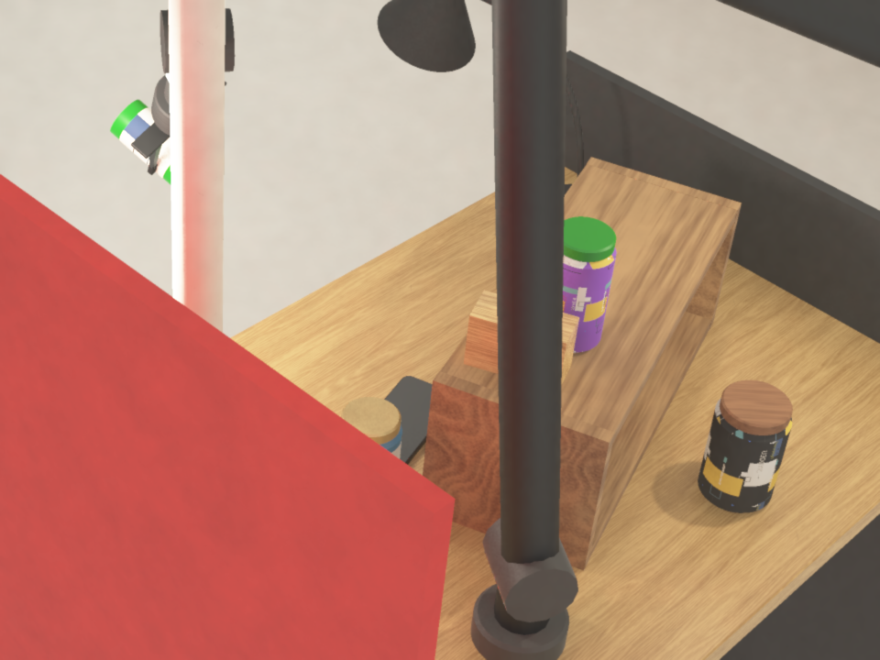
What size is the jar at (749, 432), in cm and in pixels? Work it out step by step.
Real size ≈ 14.6 cm
Endpoints: (730, 510), (762, 381)
Apparent size = √((762 - 730)² + (510 - 381)²) = 133 px
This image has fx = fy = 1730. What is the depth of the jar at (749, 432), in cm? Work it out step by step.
Depth = focal length × real size / apparent size = 1730 × 14.6 / 133 = 189.9 cm
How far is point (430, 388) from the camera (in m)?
2.006
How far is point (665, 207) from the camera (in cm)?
202.7
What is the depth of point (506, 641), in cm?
168.1
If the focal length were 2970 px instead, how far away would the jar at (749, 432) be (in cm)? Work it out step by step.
Depth = focal length × real size / apparent size = 2970 × 14.6 / 133 = 326.0 cm
